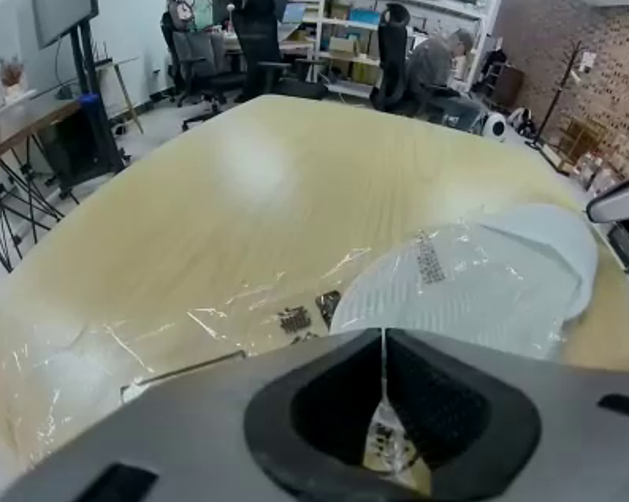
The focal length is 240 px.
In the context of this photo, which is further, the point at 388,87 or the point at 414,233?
the point at 388,87

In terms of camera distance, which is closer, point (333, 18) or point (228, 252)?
point (228, 252)

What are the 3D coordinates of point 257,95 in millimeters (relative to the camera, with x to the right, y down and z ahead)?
(-453, -1064, 1512)

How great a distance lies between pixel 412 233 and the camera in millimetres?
193

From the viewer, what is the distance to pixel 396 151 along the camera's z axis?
0.982 feet

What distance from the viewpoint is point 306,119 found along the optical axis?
1.213 ft

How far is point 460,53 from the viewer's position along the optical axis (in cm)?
123.7

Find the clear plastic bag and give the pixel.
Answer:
(141,333)

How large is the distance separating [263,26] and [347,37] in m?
1.405

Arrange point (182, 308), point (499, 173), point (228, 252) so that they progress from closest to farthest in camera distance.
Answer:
point (182, 308), point (228, 252), point (499, 173)

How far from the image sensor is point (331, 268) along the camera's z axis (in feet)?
0.555

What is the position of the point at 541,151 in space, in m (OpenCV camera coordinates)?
(3.192, -1.387, 2.235)

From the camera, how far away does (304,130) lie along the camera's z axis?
0.336 meters

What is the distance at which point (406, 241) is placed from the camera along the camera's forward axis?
18.7 cm

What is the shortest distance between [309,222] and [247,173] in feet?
0.338

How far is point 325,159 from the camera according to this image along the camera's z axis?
10.91 inches

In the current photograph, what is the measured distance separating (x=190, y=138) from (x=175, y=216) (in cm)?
17.2

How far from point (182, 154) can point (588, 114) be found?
161.20 inches
